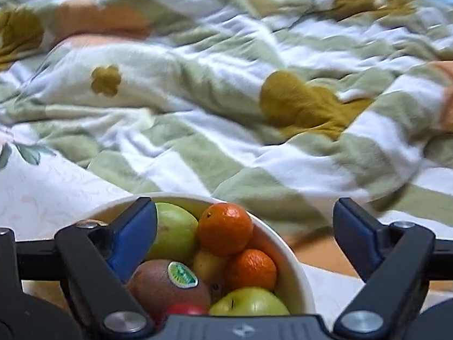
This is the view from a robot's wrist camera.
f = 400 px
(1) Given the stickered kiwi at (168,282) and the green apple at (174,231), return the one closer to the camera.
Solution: the stickered kiwi
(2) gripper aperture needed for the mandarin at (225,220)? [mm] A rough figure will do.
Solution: 35 millimetres
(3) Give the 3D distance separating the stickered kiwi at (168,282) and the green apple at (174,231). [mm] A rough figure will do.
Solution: 45 millimetres
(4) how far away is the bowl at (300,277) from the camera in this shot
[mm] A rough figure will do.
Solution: 233 millimetres
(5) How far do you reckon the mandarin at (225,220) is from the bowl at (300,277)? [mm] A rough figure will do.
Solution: 60 millimetres
